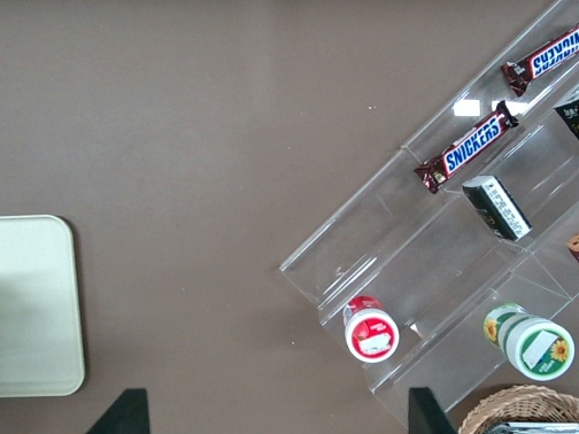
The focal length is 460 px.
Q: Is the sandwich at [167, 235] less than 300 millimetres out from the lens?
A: not visible
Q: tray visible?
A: yes
